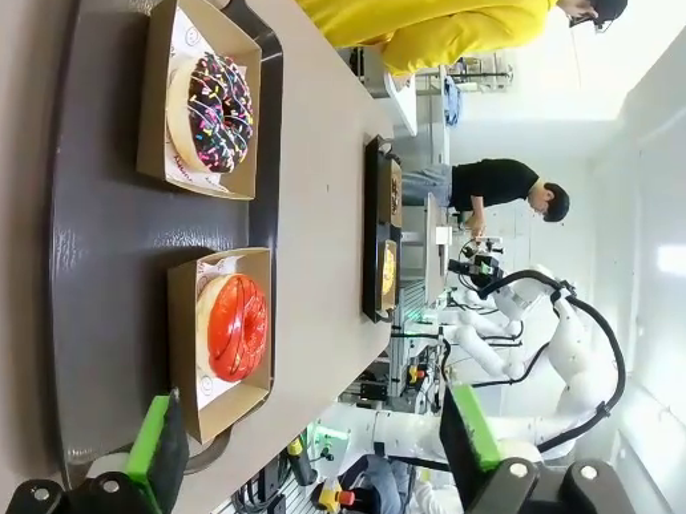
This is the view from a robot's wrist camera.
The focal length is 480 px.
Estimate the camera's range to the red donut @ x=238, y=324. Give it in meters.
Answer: 0.39m.
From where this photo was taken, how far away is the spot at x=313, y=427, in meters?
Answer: 1.10m.
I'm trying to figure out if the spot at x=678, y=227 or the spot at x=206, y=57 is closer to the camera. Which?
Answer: The spot at x=206, y=57.
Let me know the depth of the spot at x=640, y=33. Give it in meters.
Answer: 3.38m.
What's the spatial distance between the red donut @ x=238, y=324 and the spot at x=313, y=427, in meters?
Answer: 0.79m.
